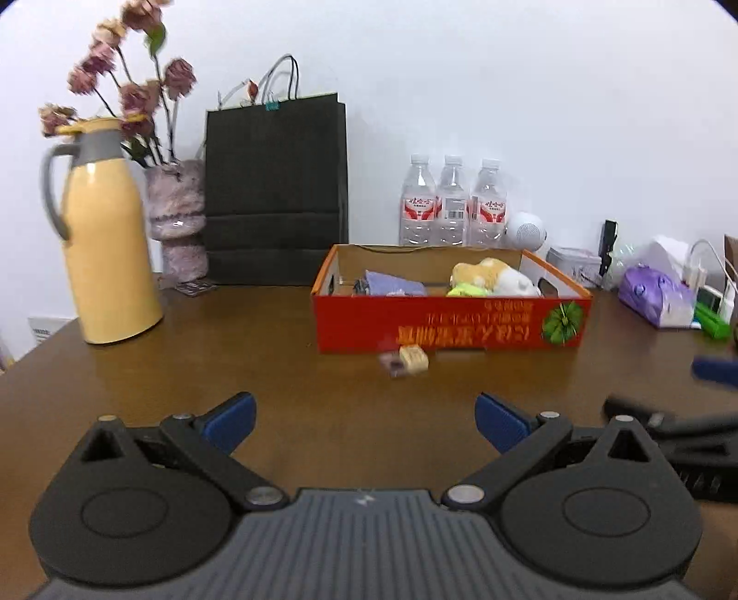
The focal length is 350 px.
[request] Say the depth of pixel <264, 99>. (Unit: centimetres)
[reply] 57 centimetres.
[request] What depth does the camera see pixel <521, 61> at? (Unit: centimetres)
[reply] 51 centimetres.
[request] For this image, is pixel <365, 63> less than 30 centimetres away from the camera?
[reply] No.
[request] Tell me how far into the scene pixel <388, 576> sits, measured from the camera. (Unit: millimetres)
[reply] 39 millimetres.
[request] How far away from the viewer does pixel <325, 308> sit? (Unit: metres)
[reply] 0.36 metres.
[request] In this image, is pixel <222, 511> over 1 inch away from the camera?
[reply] Yes.
